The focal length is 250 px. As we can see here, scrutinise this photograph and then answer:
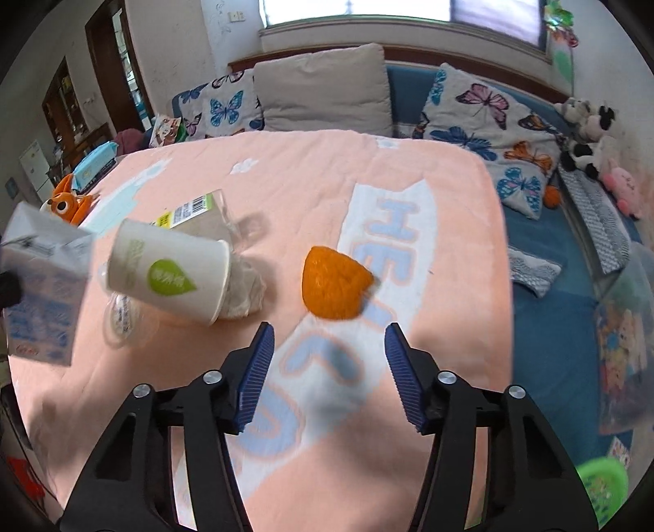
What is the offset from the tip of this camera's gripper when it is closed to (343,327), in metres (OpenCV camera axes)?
(0.009, 0.010, 0.050)

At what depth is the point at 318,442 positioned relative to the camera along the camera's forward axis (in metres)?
0.128

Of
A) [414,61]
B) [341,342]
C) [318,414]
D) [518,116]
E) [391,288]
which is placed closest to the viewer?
[318,414]

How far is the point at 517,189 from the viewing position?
2.139 feet

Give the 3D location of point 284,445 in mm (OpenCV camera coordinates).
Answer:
(-28, 115, 128)

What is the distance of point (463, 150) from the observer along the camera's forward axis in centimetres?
31.6

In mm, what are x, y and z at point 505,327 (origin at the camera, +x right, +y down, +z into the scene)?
(140, 51, 159)

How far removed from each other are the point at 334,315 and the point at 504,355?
0.445 ft

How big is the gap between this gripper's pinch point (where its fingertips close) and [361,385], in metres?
0.052

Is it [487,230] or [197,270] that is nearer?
[197,270]

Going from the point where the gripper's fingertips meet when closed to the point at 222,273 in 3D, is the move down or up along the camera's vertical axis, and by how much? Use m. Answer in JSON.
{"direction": "up", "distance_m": 0.030}

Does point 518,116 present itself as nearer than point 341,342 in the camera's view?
No

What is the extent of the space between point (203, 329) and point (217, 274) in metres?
0.063

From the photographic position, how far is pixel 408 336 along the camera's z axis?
168 millimetres

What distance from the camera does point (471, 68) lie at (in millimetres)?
804

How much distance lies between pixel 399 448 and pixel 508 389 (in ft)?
0.300

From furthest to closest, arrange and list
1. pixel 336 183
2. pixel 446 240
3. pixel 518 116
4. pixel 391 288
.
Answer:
pixel 518 116 → pixel 336 183 → pixel 446 240 → pixel 391 288

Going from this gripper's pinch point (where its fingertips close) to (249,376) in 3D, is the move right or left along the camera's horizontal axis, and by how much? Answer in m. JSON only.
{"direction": "left", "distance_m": 0.029}

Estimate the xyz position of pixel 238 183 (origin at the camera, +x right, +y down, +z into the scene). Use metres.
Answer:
(-0.121, -0.107, 0.312)

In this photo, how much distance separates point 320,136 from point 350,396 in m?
0.373

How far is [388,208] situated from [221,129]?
1141 mm

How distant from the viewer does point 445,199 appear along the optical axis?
0.255 meters

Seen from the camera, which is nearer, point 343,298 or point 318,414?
point 318,414

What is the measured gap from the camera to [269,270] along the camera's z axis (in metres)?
0.217

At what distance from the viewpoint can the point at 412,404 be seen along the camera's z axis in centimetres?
7.5

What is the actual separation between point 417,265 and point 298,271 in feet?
0.335

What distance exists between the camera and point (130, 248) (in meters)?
0.126
